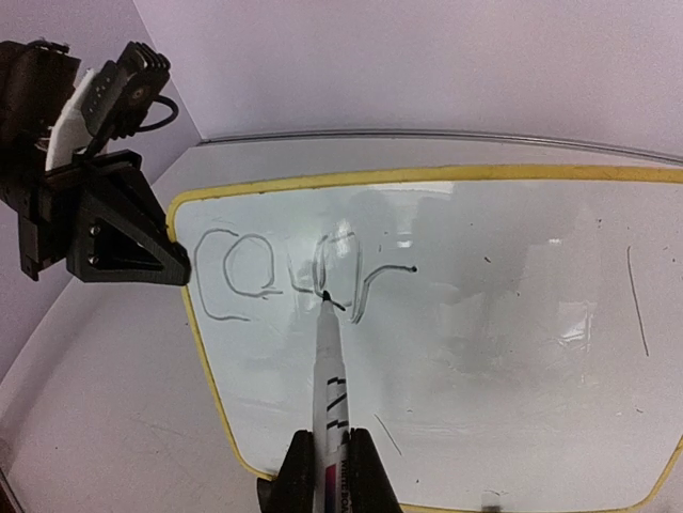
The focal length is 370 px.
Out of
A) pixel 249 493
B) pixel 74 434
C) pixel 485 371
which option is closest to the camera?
pixel 485 371

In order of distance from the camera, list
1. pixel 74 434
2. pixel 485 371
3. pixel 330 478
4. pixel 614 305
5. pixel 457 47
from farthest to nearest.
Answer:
pixel 457 47
pixel 74 434
pixel 485 371
pixel 614 305
pixel 330 478

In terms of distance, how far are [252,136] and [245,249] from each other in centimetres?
61.2

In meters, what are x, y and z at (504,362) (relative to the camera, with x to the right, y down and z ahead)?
(0.080, 0.049, 0.155)

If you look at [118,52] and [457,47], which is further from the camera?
[118,52]

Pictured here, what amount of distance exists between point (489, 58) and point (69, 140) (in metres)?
0.508

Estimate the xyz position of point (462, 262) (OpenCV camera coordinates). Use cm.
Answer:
(5.4, 0.2, 14.8)

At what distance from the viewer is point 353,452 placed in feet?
0.253

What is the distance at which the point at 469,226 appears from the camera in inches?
5.64

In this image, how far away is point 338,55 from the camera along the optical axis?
531 millimetres

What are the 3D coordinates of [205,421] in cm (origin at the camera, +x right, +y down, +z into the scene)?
(-12.1, 15.5, 30.9)

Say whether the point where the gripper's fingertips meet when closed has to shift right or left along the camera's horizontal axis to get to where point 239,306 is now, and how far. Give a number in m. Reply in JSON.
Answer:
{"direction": "left", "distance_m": 0.053}

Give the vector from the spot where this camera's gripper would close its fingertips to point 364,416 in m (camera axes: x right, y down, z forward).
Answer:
(0.015, 0.036, 0.096)

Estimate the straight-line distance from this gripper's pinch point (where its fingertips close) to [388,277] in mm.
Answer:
82

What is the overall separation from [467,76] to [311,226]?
1.477ft

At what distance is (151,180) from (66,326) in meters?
0.364

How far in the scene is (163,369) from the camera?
0.364 metres

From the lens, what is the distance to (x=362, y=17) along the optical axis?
0.468 metres

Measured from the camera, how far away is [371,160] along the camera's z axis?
0.520 metres

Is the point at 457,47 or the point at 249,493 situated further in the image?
the point at 457,47

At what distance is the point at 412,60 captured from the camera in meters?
0.491

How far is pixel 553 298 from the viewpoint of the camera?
0.140m

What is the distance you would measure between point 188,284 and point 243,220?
0.059m

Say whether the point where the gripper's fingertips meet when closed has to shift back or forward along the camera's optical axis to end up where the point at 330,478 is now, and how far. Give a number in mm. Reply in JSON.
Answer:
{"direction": "back", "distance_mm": 20}

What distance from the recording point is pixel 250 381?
209mm

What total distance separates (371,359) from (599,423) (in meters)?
0.132

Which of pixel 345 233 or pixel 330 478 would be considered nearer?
pixel 330 478
